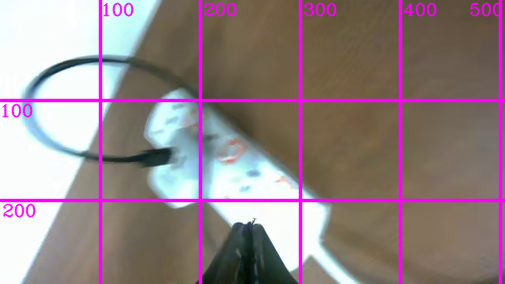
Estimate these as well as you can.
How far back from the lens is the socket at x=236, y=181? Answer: 0.238 metres
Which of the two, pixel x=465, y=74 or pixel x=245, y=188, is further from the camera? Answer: pixel x=245, y=188
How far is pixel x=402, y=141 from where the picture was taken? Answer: 0.191 metres
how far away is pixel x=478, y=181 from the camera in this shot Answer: 0.170 metres
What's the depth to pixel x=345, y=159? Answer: 0.213 metres
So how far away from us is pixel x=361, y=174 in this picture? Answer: 0.207 metres
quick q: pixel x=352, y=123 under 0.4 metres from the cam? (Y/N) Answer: Y
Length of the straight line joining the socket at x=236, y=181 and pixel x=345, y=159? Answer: 0.098 metres
